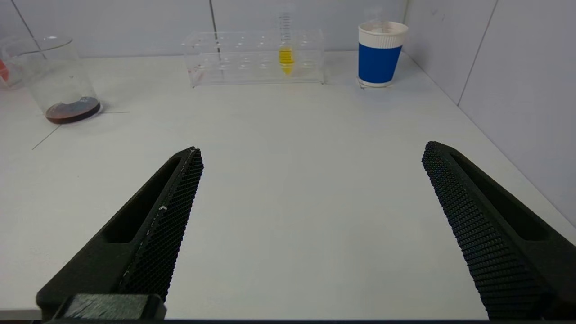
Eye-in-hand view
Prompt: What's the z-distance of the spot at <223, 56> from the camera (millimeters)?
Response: 513 millimeters

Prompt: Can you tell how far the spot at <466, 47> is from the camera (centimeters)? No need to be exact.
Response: 42 centimeters

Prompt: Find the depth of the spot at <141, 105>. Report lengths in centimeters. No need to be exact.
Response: 47 centimeters

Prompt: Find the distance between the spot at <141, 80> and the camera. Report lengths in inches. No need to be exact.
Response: 22 inches

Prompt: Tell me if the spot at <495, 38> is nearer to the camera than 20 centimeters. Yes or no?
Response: No

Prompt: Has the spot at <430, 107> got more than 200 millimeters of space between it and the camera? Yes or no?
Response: Yes

